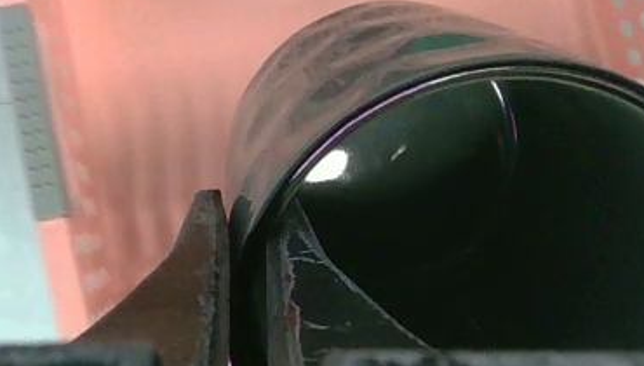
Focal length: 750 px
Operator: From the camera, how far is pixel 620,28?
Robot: 0.382 meters
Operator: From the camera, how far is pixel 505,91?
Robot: 0.185 meters
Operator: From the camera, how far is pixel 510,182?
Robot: 0.191 meters
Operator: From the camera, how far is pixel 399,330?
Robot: 0.083 meters
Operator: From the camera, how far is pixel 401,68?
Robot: 0.121 meters
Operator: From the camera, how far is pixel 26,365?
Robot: 0.034 meters
